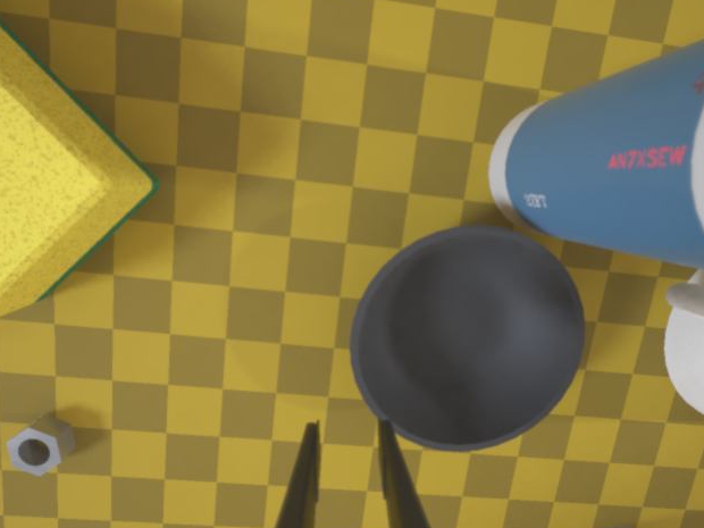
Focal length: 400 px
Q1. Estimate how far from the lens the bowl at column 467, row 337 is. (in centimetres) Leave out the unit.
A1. 17.1

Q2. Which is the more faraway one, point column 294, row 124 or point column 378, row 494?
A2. point column 378, row 494

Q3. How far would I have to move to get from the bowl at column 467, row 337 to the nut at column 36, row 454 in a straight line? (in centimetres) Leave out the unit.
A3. 18.8

